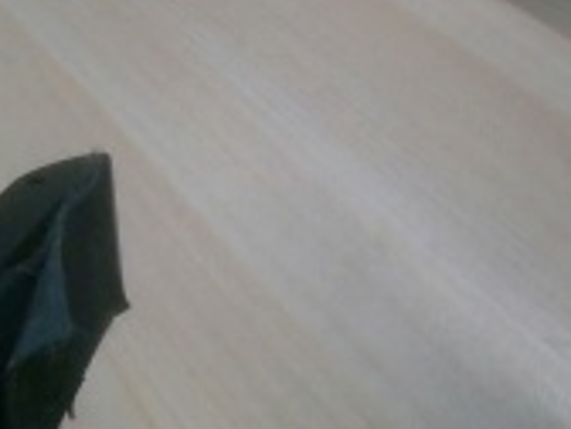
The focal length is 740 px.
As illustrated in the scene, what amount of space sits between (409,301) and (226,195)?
0.05 m

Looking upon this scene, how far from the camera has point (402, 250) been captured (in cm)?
16.8

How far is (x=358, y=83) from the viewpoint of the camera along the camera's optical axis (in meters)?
0.19

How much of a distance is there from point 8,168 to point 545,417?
14.5 cm

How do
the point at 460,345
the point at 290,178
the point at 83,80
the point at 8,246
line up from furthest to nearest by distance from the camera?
the point at 83,80 > the point at 290,178 > the point at 460,345 > the point at 8,246

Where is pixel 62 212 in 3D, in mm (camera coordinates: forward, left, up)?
(83, 24, 0)

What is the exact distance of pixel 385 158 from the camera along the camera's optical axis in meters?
0.18

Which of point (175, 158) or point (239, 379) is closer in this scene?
point (239, 379)

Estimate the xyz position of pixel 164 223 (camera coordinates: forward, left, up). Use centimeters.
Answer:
(18.3, 2.9, -0.2)

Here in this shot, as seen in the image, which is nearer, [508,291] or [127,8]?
[508,291]

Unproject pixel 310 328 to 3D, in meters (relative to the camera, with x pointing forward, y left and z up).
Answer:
(0.163, -0.006, -0.024)

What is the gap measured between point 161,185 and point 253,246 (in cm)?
3.1

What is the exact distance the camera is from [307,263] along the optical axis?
17.1 cm

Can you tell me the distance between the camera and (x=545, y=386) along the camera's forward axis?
14.9 centimetres

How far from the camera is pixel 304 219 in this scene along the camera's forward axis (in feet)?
0.58

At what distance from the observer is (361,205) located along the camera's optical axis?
0.18m

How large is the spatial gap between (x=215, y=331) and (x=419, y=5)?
4.19 inches

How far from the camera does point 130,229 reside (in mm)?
183

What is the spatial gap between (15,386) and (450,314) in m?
0.11

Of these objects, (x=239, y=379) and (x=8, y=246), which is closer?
(x=8, y=246)

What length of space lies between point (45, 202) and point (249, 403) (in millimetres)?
87

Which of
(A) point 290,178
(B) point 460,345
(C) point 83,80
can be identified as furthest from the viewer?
(C) point 83,80

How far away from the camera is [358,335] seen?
161mm
